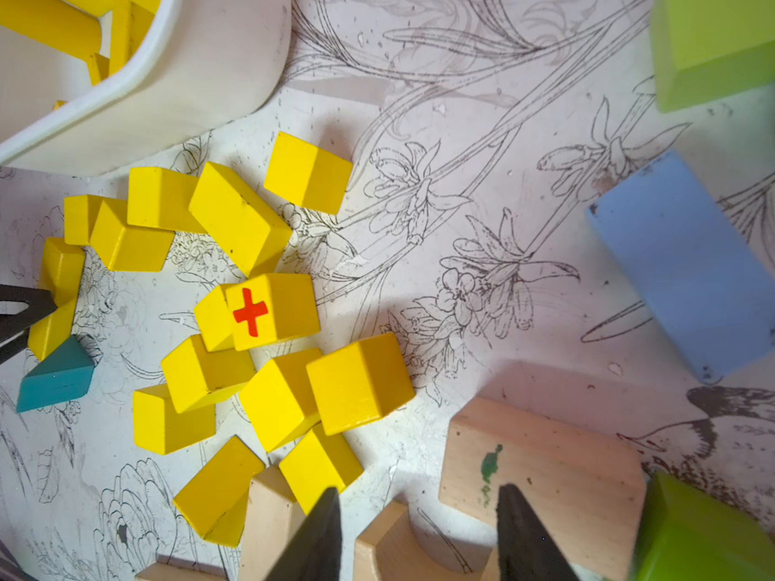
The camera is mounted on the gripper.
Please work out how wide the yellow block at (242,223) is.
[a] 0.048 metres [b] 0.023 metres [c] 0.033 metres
c
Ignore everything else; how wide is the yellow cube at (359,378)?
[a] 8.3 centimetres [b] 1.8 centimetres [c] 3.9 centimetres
c
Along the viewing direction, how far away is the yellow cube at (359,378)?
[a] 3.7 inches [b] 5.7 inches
b
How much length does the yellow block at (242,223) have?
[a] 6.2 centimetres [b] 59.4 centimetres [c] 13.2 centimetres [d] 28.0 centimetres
a
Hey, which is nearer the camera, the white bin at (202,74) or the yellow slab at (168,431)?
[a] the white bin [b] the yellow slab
a
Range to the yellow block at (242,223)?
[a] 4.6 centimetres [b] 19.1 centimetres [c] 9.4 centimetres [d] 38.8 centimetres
b
